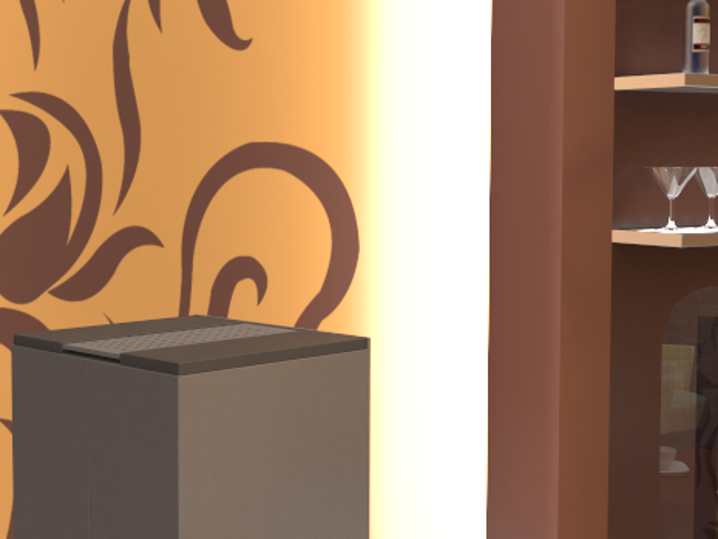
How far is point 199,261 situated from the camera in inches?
151

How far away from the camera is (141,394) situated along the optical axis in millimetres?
1232

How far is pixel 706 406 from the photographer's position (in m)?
1.15

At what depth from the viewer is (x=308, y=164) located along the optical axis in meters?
4.09

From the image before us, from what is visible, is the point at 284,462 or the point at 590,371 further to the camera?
the point at 590,371

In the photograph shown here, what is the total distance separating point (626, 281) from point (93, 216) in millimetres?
1498

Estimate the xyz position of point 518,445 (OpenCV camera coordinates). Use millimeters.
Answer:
(589, 655, 5172)

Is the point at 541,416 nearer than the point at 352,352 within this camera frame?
No

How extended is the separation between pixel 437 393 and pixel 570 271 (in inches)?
29.6

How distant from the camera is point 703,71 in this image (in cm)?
379

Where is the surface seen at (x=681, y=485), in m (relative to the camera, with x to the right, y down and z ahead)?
(0.27, 0.18, 1.16)

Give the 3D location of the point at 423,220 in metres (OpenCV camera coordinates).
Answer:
(0.21, -0.16, 4.45)

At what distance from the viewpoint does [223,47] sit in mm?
3850

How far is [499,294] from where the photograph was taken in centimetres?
520

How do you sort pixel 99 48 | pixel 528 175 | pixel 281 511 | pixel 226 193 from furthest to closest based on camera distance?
pixel 528 175
pixel 226 193
pixel 99 48
pixel 281 511

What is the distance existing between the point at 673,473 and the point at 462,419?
137 inches

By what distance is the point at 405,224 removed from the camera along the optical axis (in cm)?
439

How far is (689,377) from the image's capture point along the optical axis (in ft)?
3.78

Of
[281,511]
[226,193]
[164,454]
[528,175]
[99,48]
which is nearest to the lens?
[164,454]

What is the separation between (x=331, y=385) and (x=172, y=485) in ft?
0.67

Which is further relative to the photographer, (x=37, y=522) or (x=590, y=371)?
(x=590, y=371)

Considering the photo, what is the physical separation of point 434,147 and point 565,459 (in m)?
1.09

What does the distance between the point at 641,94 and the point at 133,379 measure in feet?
9.52
